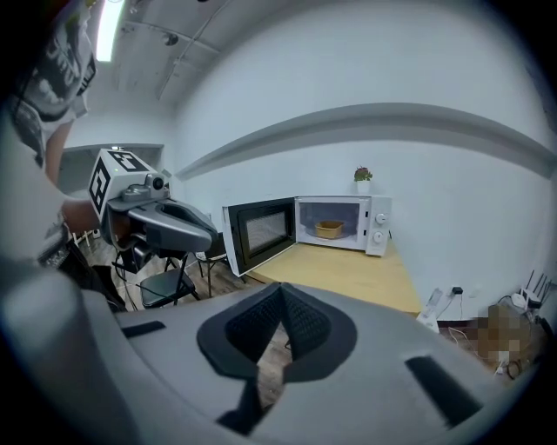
Compute the depth of the small plant at (x=363, y=176) in camera coordinates. Round it. Reply in plain English.
Estimated at 0.63 meters.
What is the range offset of the point at (x=226, y=281) behind the point at (x=259, y=144)? Round it. Reply in plain English.
Just about 0.41 meters.
How far back is the point at (x=240, y=151) relative to the point at (x=318, y=228), as seen by the camera? Round it. Reply in plain English.
It's 0.60 meters deeper.
